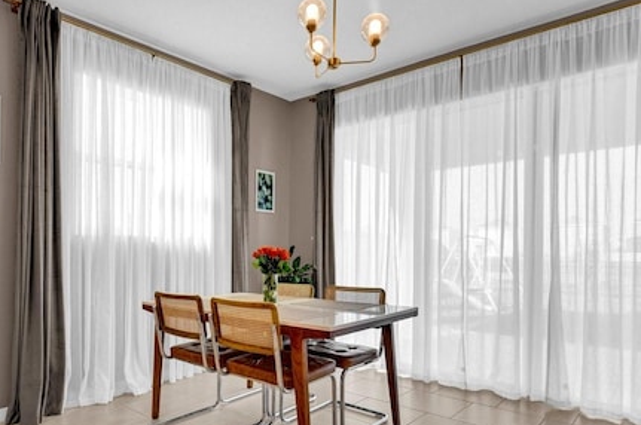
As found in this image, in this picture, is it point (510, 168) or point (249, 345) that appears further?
point (510, 168)

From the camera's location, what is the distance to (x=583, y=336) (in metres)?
3.32

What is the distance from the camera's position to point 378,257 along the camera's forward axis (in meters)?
4.30

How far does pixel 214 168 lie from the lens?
4176 mm

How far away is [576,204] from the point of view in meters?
3.44

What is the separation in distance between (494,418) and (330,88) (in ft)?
10.8

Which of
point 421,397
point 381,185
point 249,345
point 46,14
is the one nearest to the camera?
point 249,345

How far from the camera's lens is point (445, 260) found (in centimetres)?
392

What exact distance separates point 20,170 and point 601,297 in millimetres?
3932

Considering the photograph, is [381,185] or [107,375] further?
[381,185]

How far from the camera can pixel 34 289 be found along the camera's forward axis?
8.81 ft

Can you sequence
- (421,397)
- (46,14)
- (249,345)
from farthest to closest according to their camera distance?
1. (421,397)
2. (46,14)
3. (249,345)

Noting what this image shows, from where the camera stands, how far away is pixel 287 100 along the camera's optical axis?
5.12 m

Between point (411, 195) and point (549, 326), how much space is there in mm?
1475

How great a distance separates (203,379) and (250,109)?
103 inches

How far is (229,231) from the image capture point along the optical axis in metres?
4.25

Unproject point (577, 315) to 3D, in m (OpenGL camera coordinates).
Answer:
(1.75, -0.73, -3.36)

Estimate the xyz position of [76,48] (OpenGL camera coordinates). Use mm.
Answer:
(-1751, 1174, -3180)

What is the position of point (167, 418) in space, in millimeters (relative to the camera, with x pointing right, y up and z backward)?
(-1008, -1355, -2800)

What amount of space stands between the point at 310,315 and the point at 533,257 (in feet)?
6.47

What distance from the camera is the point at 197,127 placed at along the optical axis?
13.2ft

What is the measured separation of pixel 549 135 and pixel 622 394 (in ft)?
5.95
